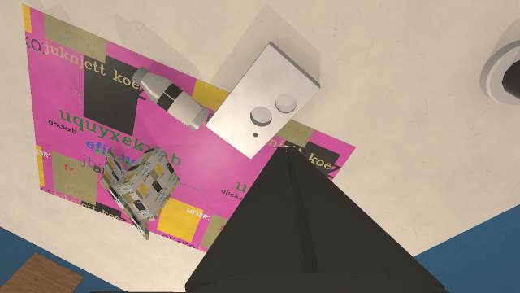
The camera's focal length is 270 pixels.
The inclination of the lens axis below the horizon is 57 deg.
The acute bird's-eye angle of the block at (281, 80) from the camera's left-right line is 52 deg.
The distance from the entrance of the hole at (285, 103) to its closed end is 6 millimeters.
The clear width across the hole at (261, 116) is 38 millimeters.
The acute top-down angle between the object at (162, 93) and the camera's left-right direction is 39 deg.
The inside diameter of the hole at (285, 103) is 34 millimeters.
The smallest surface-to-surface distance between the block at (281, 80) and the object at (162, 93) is 7 millimeters.
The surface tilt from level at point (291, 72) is 0 deg.
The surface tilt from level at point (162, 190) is 90 deg.
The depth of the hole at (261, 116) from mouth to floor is 15 millimeters.
